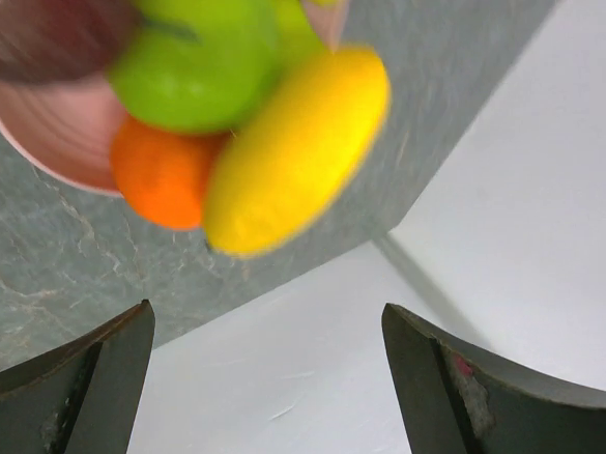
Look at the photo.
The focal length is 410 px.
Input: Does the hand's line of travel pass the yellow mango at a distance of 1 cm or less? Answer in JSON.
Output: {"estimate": false}
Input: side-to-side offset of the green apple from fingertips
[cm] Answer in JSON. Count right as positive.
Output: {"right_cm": -3}
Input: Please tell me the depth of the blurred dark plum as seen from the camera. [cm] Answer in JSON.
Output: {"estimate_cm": 11}
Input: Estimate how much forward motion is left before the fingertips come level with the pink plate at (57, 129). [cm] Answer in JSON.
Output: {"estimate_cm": 11}
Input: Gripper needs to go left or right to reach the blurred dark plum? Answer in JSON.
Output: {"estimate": "left"}
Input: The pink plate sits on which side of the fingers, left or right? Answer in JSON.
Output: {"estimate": "left"}
